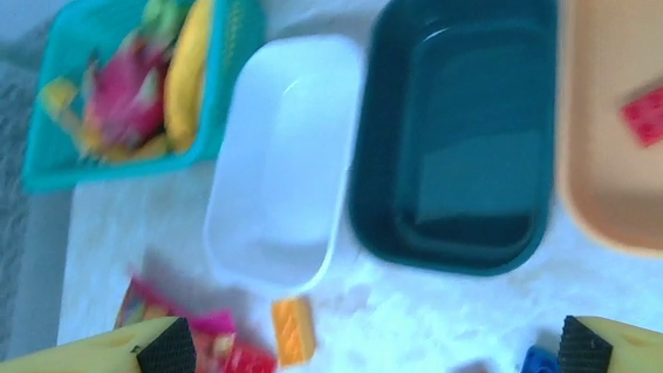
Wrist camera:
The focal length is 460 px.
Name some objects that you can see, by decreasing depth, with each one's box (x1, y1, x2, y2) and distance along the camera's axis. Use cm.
1. yellow banana: [98, 134, 169, 164]; 58.1 cm
2. pink dragon fruit: [84, 36, 170, 149]; 56.4 cm
3. white plastic bin: [204, 35, 364, 297]; 51.4 cm
4. orange toy brick: [272, 298, 315, 367]; 44.9 cm

